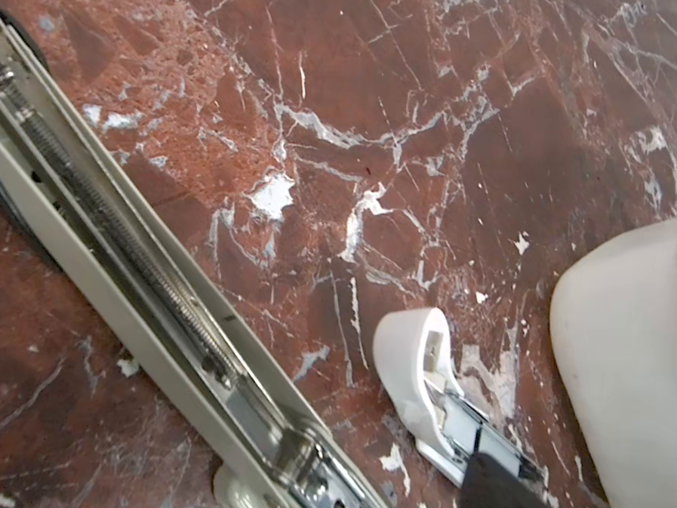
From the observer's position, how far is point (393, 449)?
20.5 cm

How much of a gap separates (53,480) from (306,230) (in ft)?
0.37

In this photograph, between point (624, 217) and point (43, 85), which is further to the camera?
point (624, 217)

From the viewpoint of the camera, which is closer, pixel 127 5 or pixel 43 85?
pixel 43 85

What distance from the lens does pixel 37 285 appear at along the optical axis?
0.413 ft

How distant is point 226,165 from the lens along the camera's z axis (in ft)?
0.58

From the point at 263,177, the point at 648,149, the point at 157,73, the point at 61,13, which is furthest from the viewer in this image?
the point at 648,149

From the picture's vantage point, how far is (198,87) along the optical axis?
173 mm

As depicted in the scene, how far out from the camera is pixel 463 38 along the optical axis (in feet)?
0.99

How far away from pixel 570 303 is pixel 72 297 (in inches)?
9.16

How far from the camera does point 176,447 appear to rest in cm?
14.7

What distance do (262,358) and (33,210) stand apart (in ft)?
0.23

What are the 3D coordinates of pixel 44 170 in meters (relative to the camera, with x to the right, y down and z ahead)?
(-0.070, -0.018, 0.108)

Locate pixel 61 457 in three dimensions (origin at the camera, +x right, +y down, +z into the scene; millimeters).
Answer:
(-72, 49, 125)

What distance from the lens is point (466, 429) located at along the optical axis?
21.1 centimetres

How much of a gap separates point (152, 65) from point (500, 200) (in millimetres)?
196

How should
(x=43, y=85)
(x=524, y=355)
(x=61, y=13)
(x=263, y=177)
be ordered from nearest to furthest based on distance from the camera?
(x=43, y=85) < (x=61, y=13) < (x=263, y=177) < (x=524, y=355)

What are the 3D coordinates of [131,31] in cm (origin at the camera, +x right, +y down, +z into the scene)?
(-7.1, -7.2, 15.8)

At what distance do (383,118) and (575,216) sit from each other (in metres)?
0.16

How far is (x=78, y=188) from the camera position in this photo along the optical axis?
0.373 ft

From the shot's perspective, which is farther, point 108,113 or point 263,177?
point 263,177

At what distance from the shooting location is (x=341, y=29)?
23.2 cm

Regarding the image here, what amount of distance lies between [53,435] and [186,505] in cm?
4.3
